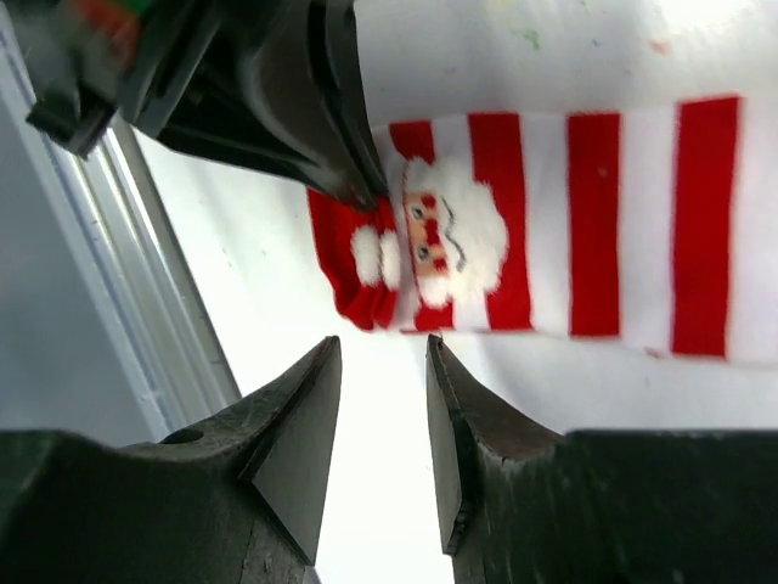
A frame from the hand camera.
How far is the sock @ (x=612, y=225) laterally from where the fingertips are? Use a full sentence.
Lining my fingers up with the sock @ (x=612, y=225) takes a sideways move of 7.7 cm right.

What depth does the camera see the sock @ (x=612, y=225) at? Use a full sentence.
The estimated depth of the sock @ (x=612, y=225) from the camera is 16.1 cm.

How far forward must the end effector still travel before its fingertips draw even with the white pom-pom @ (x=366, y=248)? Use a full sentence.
The gripper's remaining advance to be level with the white pom-pom @ (x=366, y=248) is 5.4 cm.

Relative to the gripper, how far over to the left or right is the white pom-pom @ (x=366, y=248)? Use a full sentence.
For the fingers to line up with the white pom-pom @ (x=366, y=248), the hand should shift 0.8 cm left.

